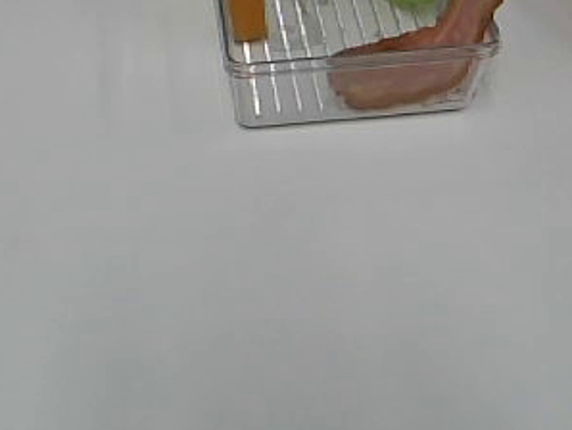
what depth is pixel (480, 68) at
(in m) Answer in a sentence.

The range from the camera to pixel (480, 68) is 0.466 m.

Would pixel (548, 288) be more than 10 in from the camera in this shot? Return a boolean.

True

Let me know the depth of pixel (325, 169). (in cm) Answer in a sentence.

Pixel (325, 169) has a depth from the camera of 46.6 cm.

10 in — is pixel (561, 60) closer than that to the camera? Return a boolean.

False

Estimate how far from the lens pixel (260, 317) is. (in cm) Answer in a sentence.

The range from the camera to pixel (260, 317) is 41.3 cm.

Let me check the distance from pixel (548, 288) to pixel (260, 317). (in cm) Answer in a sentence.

As the crow flies, pixel (548, 288) to pixel (260, 317) is 12.8 cm.

